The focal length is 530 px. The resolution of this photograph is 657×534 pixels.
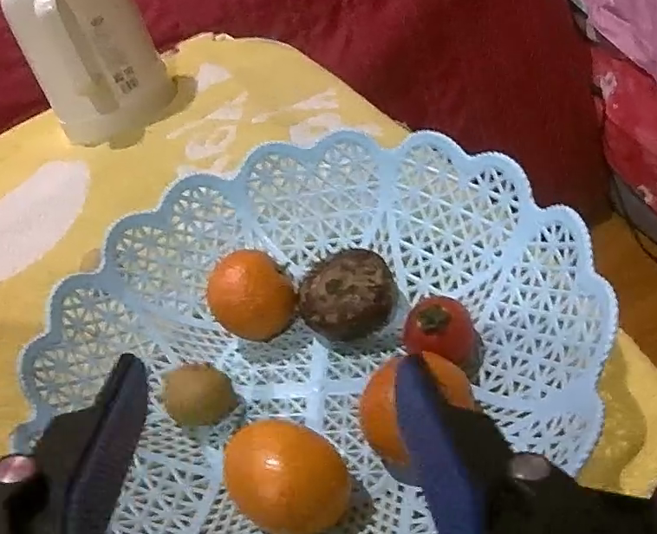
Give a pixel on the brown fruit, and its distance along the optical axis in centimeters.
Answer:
(347, 306), 21.6 centimeters

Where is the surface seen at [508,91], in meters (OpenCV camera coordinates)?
(0.391, -0.365, 1.050)

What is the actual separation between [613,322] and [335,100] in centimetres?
32.4

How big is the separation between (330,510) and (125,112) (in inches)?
16.56

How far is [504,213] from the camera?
20.8 cm

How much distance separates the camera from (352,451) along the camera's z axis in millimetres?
189

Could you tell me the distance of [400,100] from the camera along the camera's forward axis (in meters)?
1.01

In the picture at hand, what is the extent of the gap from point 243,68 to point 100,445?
46.6 cm

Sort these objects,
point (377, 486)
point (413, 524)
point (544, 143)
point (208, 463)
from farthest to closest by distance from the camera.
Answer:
point (544, 143), point (208, 463), point (377, 486), point (413, 524)

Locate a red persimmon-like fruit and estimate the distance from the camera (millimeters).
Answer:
(439,329), 189 millimeters

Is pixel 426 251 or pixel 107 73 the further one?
pixel 107 73

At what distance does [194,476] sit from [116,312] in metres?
0.08

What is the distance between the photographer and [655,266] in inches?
41.76

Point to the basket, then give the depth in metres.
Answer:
[446,202], 0.231 metres

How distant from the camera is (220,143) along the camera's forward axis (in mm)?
389

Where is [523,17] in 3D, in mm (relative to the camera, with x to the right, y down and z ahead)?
(430, -517, 995)

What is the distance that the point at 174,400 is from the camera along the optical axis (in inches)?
7.89

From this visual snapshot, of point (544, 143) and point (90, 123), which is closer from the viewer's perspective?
point (90, 123)

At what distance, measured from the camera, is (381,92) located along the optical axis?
999 millimetres

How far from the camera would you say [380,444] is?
16.8 centimetres

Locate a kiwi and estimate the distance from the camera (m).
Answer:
(199, 394), 0.201 m
